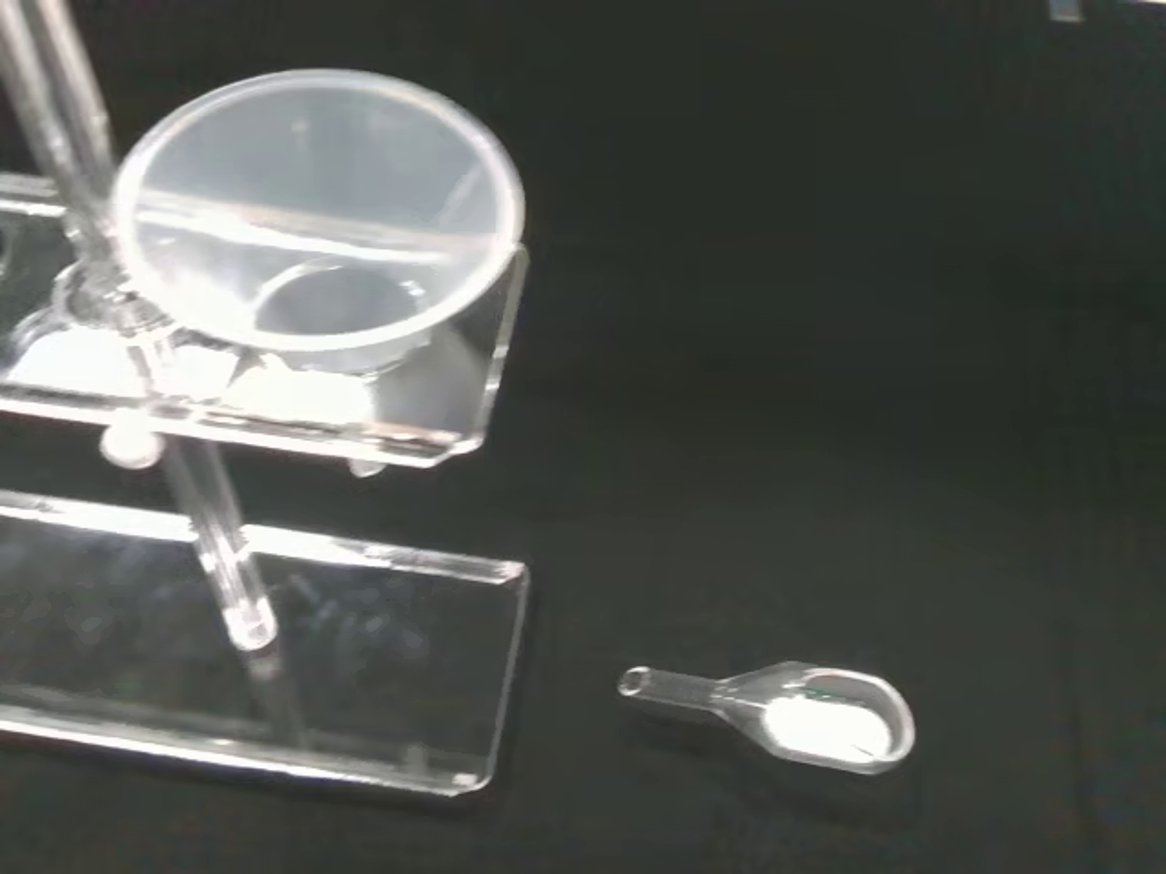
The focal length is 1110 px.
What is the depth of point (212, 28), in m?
0.69
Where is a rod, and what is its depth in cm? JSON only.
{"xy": [73, 128], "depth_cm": 25.2}
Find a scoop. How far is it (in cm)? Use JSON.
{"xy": [802, 714], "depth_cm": 41.4}
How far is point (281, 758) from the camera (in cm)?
39.8
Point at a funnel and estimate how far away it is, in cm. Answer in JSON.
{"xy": [319, 219], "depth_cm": 29.0}
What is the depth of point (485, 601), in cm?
44.3
